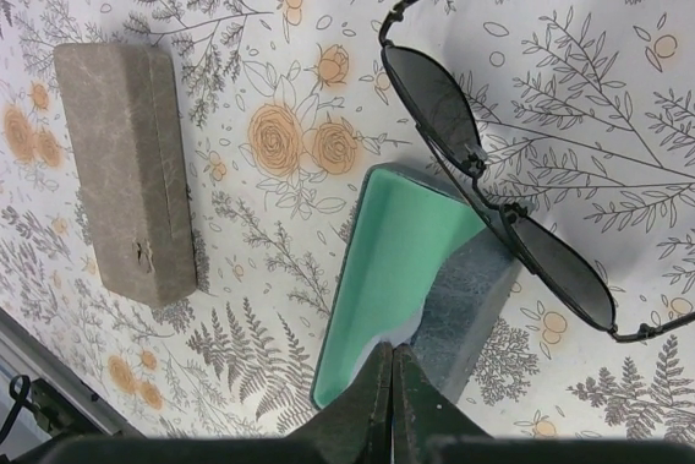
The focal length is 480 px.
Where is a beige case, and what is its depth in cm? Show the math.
Pixel: (118, 91)
Endpoints: (110, 45), (150, 303)
Apparent span = sqrt((150 - 110)^2 + (303 - 45)^2) = 261 px
True span ≈ 15.6 cm
Distance from the camera = focal length * true span / apparent span = 480 * 15.6 / 261 = 28.7 cm
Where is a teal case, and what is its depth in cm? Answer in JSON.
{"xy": [411, 224], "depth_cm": 24.0}
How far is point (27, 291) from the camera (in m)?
0.482
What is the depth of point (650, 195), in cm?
18.8
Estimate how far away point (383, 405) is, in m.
0.095
